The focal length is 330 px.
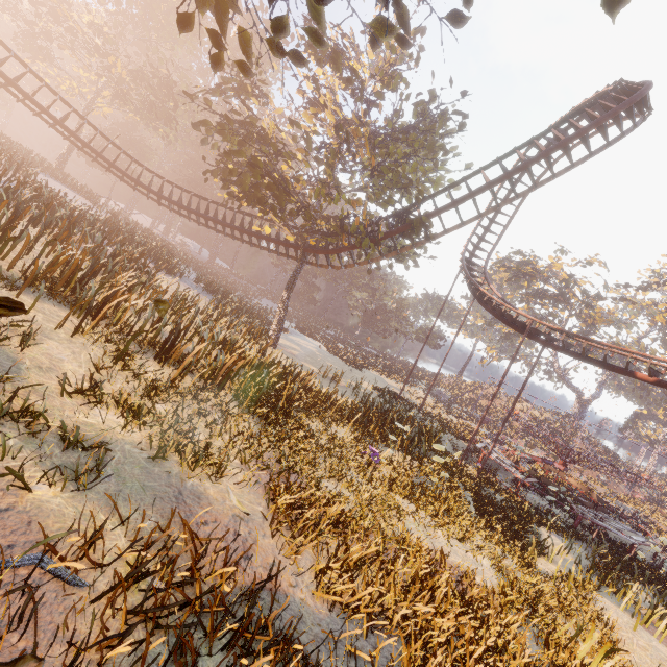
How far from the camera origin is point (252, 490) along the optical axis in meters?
5.51

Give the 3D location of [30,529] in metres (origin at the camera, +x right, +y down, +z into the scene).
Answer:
(-2.57, 1.67, 2.83)

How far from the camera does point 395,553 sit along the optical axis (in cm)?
578

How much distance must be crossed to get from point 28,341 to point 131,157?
27.3m

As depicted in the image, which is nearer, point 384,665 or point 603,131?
point 384,665

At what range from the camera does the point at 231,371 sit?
8.00 meters

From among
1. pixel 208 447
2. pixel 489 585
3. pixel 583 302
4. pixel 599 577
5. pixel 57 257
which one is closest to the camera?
pixel 208 447

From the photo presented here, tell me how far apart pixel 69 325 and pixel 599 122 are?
21584 mm

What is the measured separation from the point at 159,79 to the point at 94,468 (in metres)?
46.0

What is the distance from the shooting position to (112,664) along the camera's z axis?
7.67 ft

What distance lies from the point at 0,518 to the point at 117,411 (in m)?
2.60

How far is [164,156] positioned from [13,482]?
221 feet

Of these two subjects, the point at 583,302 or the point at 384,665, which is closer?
the point at 384,665

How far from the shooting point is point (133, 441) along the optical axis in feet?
15.8

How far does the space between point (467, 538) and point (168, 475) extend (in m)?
8.37

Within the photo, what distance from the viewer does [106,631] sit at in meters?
2.49

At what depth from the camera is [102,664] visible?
85.8 inches

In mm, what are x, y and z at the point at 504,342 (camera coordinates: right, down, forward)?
(37334, 1929, 72625)

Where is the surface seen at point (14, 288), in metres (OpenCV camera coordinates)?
(-6.39, -0.91, 6.68)

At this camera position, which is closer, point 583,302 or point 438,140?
point 438,140

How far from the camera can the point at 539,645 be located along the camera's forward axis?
6555 millimetres

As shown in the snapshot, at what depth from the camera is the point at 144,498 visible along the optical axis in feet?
12.9

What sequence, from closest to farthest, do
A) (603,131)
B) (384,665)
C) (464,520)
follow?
(384,665) → (464,520) → (603,131)
